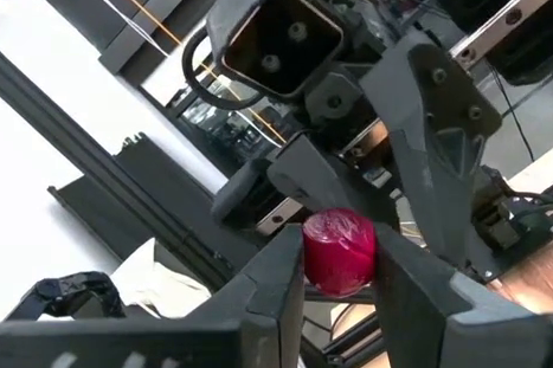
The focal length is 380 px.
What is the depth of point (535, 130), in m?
2.311
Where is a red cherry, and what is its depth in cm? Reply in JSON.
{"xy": [338, 231], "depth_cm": 9.8}
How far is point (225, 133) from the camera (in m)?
3.769
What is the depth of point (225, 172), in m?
3.695
